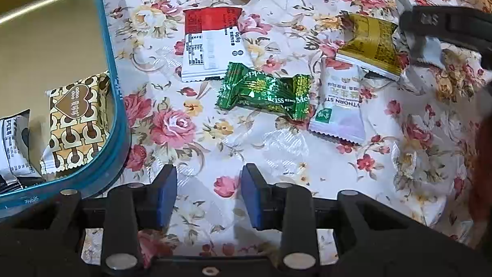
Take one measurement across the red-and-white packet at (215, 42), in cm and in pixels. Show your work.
Actual size ≈ 4.1 cm
Edge pixels: (184, 46), (241, 39)
Size in pixels = √((241 − 184)² + (46 − 39)²) = 57 px
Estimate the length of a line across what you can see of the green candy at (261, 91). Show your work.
Actual size ≈ 5.7 cm
Edge pixels: (221, 85), (308, 98)
Size in pixels = √((308 − 221)² + (98 − 85)²) = 88 px
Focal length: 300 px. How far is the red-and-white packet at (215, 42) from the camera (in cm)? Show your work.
Distance = focal length × actual size ÷ size in pixels = 300 × 4.1 ÷ 57 = 21.6 cm
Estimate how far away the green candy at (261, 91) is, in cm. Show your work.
Distance = focal length × actual size ÷ size in pixels = 300 × 5.7 ÷ 88 = 19.4 cm
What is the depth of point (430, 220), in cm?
14.4
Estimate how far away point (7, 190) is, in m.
0.145
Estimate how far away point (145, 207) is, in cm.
9.5
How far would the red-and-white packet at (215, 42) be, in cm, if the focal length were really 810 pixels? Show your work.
Distance = focal length × actual size ÷ size in pixels = 810 × 4.1 ÷ 57 = 58.3 cm
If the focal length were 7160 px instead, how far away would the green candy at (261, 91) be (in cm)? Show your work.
Distance = focal length × actual size ÷ size in pixels = 7160 × 5.7 ÷ 88 = 463.8 cm
